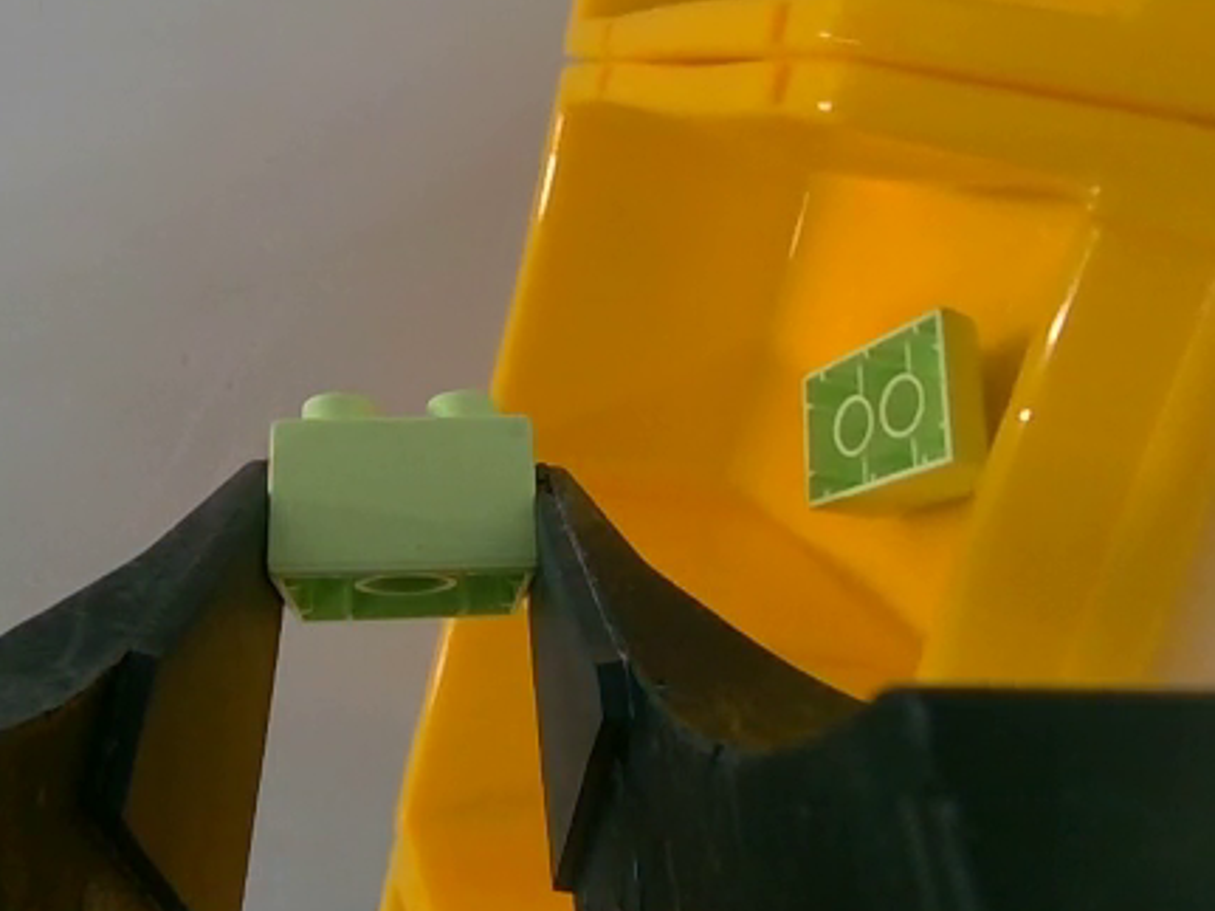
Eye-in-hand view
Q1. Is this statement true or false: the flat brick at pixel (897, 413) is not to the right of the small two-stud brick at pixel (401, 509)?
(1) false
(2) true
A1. (1)

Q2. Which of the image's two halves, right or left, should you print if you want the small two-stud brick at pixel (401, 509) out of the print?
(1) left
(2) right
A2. (2)

